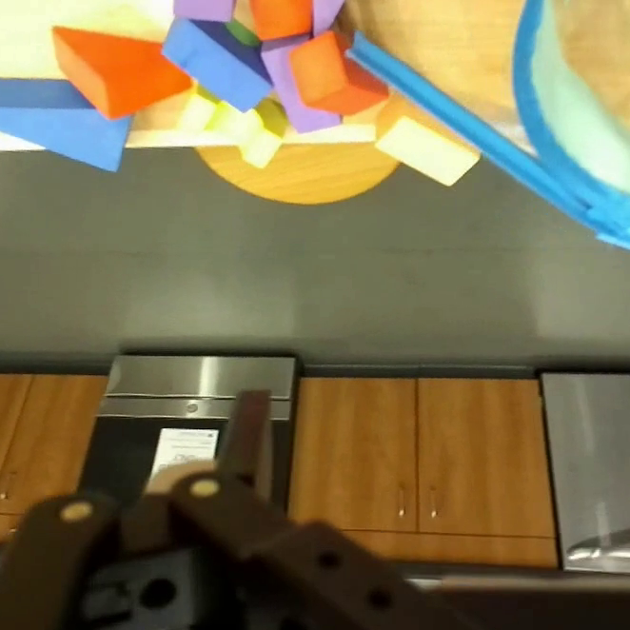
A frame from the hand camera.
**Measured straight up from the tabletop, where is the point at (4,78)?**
0 mm.

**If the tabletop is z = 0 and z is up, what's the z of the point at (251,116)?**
31 mm.

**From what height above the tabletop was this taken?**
461 mm.

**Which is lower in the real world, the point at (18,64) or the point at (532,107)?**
The point at (18,64).

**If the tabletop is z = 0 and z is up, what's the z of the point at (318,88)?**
72 mm.

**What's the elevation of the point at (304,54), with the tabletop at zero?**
57 mm.

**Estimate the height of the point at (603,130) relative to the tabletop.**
218 mm.

